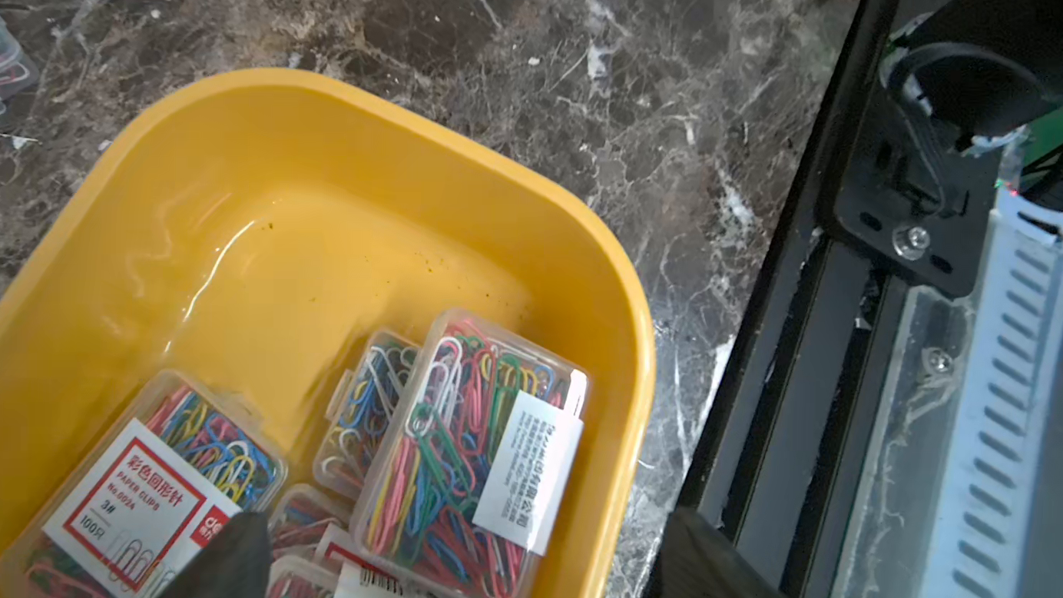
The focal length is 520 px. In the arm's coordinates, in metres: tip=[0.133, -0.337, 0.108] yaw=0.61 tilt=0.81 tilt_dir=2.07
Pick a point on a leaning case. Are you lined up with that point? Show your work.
Leaning case: pixel (468, 459)
Going straight down, the gripper lands at: (443, 506)
Error right in the image ≈ 0.007 m
Error up in the image ≈ 0.011 m
Image right, in the arm's axes = (cos(yaw), sin(yaw)) = (cos(0.61), sin(0.61)) = (0.820, 0.573)
Image up, in the arm's axes = (-sin(yaw), cos(yaw)) = (-0.573, 0.820)
Move = error right × image right + error up × image up = 0.007 × (0.820, 0.573) + 0.011 × (-0.573, 0.820) = (-0.001, 0.013) m
Goal = tip + move = (0.133, -0.337) + (-0.001, 0.013) = (0.132, -0.324) m
Distance to move = √((-0.001)² + 0.013²) = 0.013 m
Lined up (within 0.02 m)? 0.013 < 0.02, so yes
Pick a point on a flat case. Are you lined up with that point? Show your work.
Flat case: pixel (147, 490)
Going straight down, the gripper lands at: (443, 506)
Error right in the image ≈ -0.087 m
Error up in the image ≈ 0.002 m
Image right, in the arm's axes = (cos(yaw), sin(yaw)) = (cos(0.61), sin(0.61)) = (0.820, 0.573)
Image up, in the arm's axes = (-sin(yaw), cos(yaw)) = (-0.573, 0.820)
Move = error right × image right + error up × image up = -0.087 × (0.820, 0.573) + 0.002 × (-0.573, 0.820) = (-0.072, -0.048) m
Goal = tip + move = (0.133, -0.337) + (-0.072, -0.048) = (0.061, -0.385) m
Distance to move = √((-0.072)² + (-0.048)²) = 0.087 m
Lined up (within 0.02 m)? 0.087 ≥ 0.02, so no
